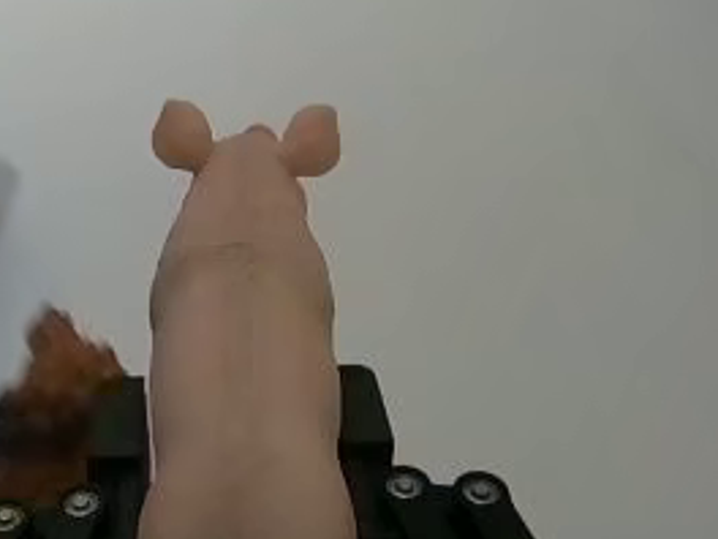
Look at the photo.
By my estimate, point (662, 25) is 0.413 m from the camera.
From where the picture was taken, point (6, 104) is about 0.351 m away.
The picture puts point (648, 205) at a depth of 0.352 m.
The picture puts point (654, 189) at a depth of 0.356 m.
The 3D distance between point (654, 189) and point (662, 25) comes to 0.089 m.
